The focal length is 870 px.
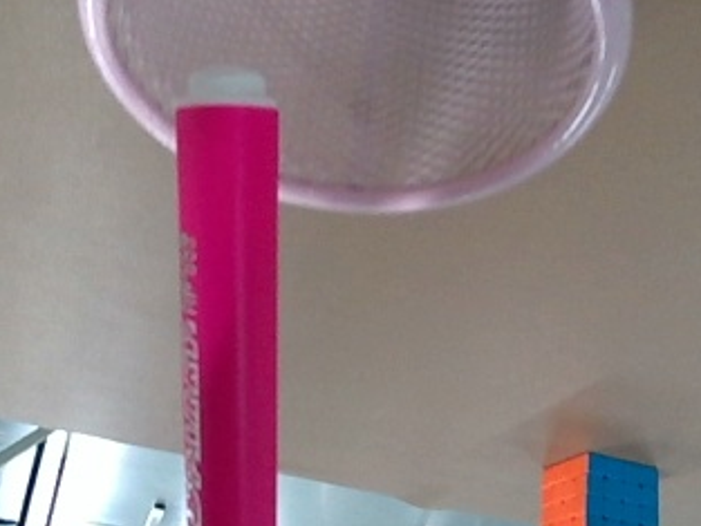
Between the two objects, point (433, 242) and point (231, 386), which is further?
point (433, 242)

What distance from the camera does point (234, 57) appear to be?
0.17 m

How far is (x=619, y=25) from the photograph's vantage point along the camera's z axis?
0.425 ft

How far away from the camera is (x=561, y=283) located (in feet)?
1.28

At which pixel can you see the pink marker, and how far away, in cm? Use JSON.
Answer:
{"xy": [229, 357], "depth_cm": 12.5}

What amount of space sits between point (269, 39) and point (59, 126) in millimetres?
167

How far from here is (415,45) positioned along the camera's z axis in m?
0.19

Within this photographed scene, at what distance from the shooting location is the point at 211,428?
0.416 ft

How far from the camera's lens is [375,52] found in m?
0.19

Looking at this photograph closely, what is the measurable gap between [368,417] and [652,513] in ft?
0.68

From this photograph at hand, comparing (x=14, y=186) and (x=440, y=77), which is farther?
(x=14, y=186)

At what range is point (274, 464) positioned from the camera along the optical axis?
0.439 ft

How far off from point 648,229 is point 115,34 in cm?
25.5

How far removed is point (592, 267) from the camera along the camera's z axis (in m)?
0.37

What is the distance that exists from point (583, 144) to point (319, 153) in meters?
0.15

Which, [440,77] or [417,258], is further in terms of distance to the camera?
[417,258]

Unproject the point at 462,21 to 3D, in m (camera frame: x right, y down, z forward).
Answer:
(0.023, -0.050, 0.190)

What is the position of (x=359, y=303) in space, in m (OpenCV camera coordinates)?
(0.004, 0.020, 0.425)
